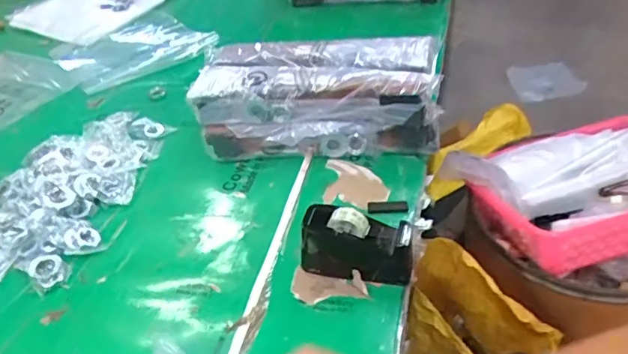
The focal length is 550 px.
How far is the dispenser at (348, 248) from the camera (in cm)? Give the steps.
Edges: (301, 237), (412, 251)
Physical size ≈ 11.9 cm
Size in the image = sqrt((412 - 301)^2 + (251 - 237)^2) = 112 px
Depth = focal length * physical size / size in the image = 550 * 11.9 / 112 = 58.4 cm
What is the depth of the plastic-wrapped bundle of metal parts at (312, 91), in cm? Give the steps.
Edges: (186, 99), (437, 89)
Physical size ≈ 35.3 cm
Size in the image = sqrt((437 - 186)^2 + (99 - 89)^2) = 251 px
Depth = focal length * physical size / size in the image = 550 * 35.3 / 251 = 77.4 cm
